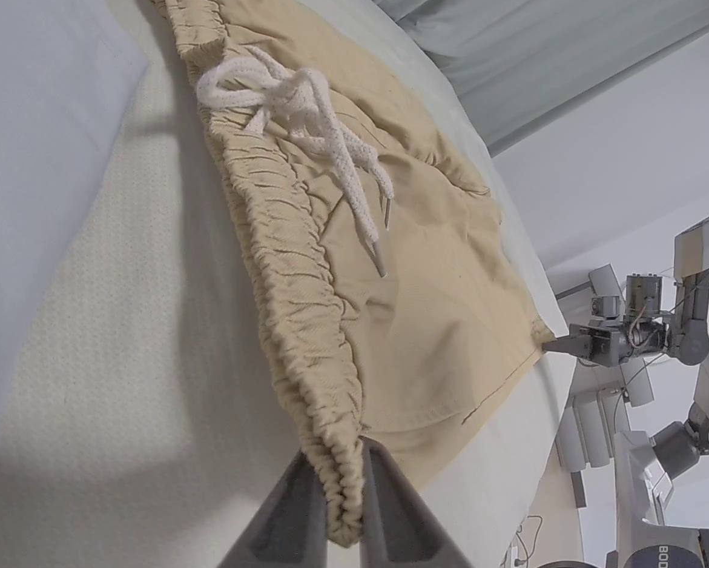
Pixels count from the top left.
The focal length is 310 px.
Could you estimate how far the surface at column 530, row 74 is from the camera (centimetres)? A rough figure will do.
145 cm.
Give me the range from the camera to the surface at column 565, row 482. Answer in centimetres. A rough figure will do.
Close to 201 cm.
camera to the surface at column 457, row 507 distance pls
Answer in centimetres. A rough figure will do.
The surface at column 457, row 507 sits about 17 cm away.
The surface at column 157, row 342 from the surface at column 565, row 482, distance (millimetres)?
Best guess: 3052 mm.
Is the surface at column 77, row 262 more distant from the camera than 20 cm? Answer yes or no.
no
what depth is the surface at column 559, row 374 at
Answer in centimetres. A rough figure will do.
Estimated at 59 cm.
